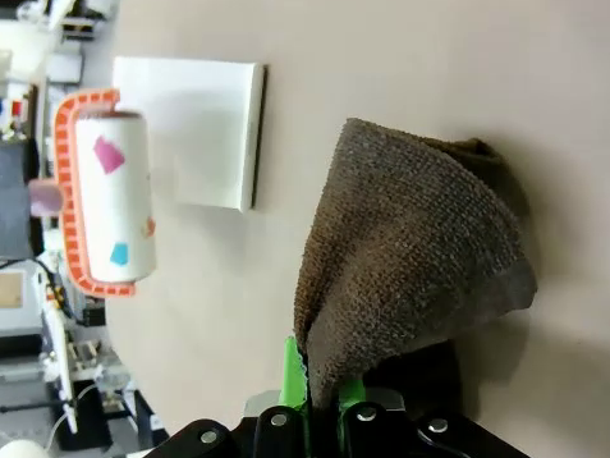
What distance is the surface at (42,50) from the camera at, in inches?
176.8 inches.
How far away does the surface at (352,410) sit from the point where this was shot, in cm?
10.0 centimetres.
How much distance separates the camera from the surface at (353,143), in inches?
5.1 inches.
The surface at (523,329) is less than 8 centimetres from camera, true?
No.
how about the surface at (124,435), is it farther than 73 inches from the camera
Yes.
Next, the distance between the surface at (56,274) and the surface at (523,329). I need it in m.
2.080 metres.
